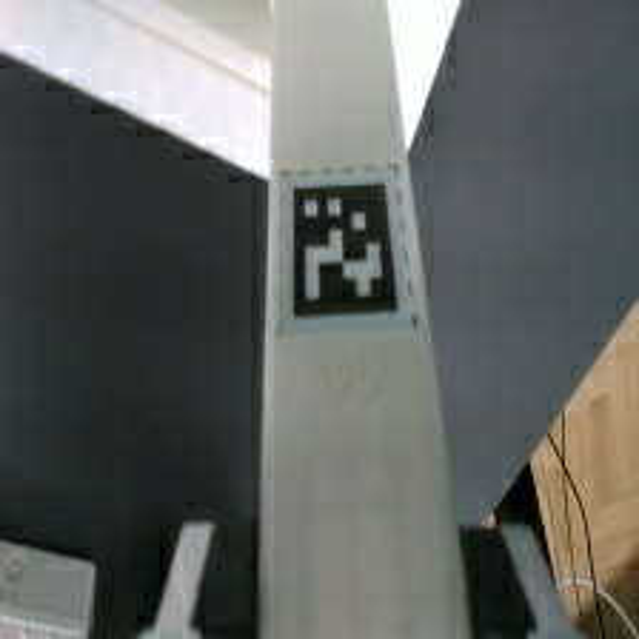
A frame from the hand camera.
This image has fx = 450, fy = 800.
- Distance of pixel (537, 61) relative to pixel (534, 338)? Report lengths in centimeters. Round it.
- ~11cm
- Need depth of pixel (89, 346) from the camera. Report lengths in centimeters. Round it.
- ~26cm
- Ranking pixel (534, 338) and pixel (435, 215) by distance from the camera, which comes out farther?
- pixel (534, 338)
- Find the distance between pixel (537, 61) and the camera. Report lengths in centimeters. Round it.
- ~19cm
